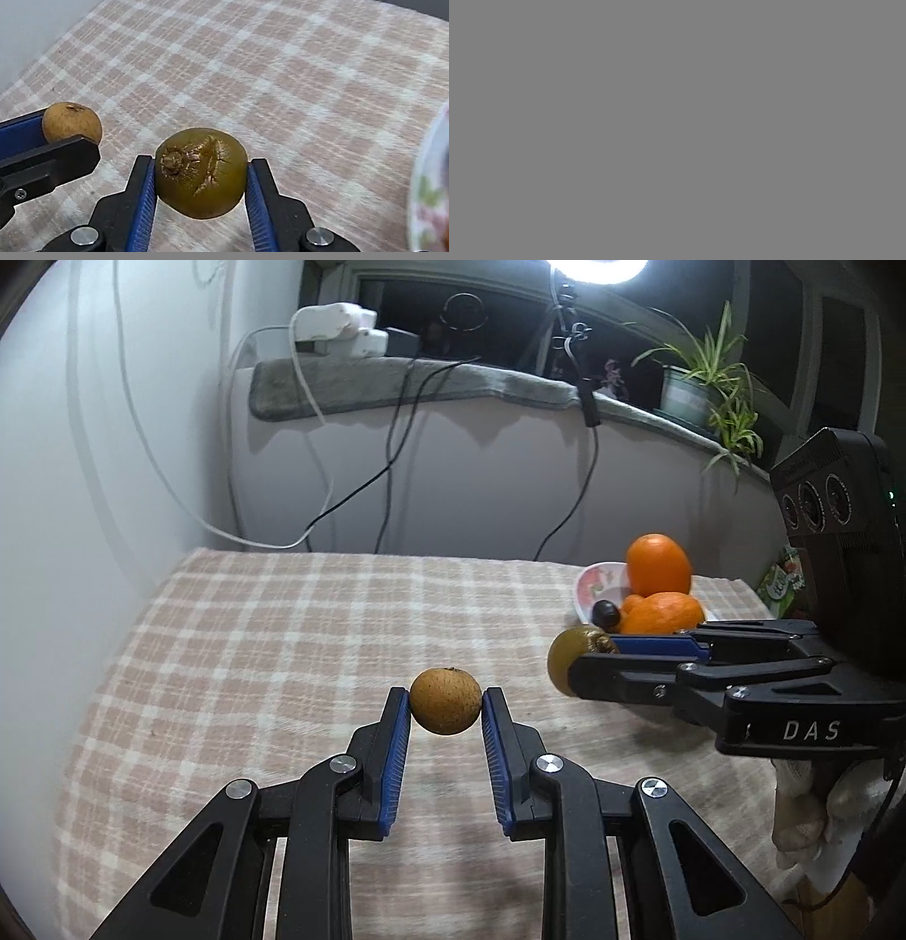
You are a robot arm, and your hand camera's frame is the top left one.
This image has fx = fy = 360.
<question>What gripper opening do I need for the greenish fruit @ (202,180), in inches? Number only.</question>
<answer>1.2</answer>
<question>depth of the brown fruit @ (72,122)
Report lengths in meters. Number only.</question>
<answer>0.150</answer>
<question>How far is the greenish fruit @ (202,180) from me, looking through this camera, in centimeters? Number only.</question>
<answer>10.9</answer>
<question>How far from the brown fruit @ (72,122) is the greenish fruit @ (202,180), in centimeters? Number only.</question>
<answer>7.1</answer>
